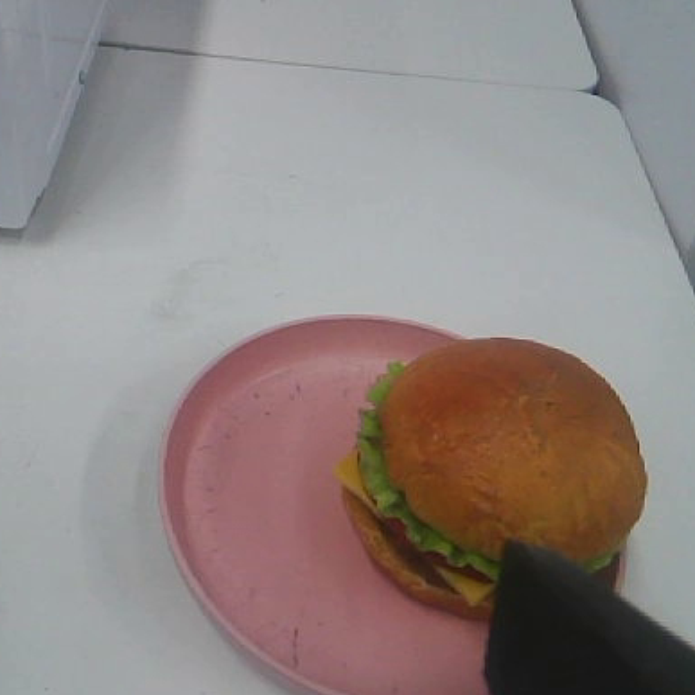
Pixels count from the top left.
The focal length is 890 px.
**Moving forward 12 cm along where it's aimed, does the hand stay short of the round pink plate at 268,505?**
yes

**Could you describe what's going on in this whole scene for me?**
A hamburger with lettuce and cheese sits toward the right side of a round pink plate on a white tabletop. A dark gripper tip reaches in from the lower right, in front of the burger. Part of a pale, translucent container shows at the upper left.

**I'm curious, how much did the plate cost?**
Can't tell from a photo.

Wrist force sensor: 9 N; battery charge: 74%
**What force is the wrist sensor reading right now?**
9 N

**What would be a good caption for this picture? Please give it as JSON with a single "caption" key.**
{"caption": "A burger on a pink plate with a dark gripper tip close by"}

